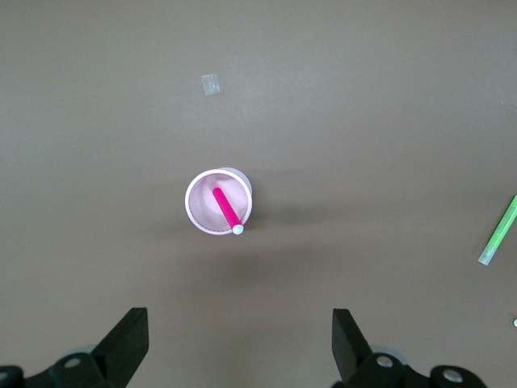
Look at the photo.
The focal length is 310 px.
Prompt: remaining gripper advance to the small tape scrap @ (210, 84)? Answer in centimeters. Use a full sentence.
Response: The along-axis distance from the fingertips to the small tape scrap @ (210, 84) works out to 34.4 centimeters.

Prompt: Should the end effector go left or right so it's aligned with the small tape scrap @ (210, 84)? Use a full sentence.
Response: The side of the gripper that the small tape scrap @ (210, 84) is on is the left.

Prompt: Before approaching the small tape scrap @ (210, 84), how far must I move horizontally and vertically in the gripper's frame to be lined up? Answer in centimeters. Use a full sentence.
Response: To line the gripper up with the small tape scrap @ (210, 84) in its own frame, it should move 6.9 centimeters left and 21.0 centimeters up.

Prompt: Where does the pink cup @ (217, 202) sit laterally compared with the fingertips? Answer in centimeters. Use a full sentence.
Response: I need to move sideways to line up with the pink cup @ (217, 202), and the move is 5.4 centimeters left.

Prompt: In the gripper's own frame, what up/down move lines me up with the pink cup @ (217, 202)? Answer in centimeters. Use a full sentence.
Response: The gripper's vertical error to the pink cup @ (217, 202), expressed in its own frame, is 2.8 centimeters up.

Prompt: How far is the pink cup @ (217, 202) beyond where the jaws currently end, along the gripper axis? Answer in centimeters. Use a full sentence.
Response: Counting only the direction the gripper points, the pink cup @ (217, 202) is ahead of the jaw tips by 30.3 centimeters.

